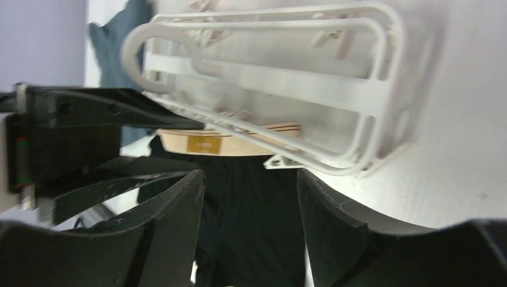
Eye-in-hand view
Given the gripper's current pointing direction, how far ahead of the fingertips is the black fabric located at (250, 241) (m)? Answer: ~0.028 m
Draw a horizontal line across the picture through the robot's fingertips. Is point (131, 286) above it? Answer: no
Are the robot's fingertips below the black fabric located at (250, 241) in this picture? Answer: no
